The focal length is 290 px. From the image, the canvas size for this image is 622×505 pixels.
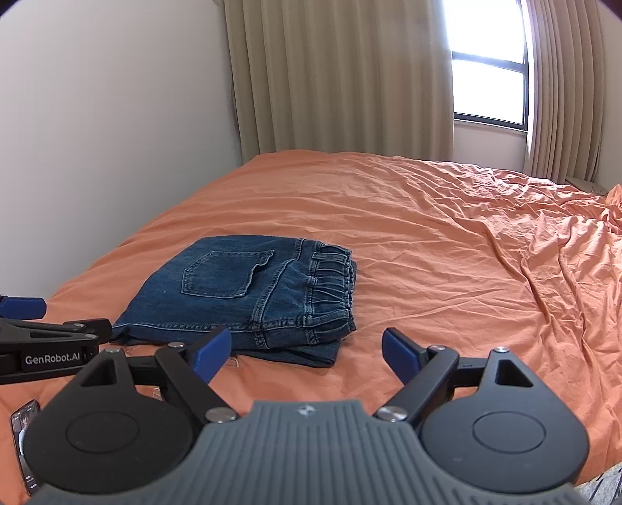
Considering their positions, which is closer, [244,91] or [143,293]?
[143,293]

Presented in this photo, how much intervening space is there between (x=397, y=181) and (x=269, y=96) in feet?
3.69

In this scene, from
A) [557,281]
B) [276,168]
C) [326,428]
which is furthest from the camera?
[276,168]

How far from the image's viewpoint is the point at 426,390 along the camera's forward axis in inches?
2.58

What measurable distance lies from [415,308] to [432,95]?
52.16 inches

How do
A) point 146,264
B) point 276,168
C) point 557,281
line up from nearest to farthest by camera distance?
point 557,281, point 146,264, point 276,168

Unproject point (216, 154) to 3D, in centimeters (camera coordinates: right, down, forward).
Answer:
(-52.7, -60.2, 149.2)

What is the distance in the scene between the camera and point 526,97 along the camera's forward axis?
1.17 metres

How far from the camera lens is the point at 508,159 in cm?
133.8

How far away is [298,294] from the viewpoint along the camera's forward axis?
35.6cm

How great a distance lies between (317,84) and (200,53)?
67.4 cm

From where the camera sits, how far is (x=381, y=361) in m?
0.30

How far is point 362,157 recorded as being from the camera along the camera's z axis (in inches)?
40.45

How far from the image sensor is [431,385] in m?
0.07

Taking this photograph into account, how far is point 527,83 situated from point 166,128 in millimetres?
2044

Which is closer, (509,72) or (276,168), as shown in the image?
(276,168)

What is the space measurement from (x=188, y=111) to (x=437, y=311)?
1.41 meters

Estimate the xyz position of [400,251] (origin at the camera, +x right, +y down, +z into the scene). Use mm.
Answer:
(159, -18, 491)

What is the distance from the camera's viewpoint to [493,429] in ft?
0.15

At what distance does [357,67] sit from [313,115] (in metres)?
0.38

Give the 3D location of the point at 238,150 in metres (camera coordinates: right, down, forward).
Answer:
(-0.447, -0.699, 1.681)

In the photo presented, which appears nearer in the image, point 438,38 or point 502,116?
point 438,38

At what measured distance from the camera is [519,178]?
32.19 inches
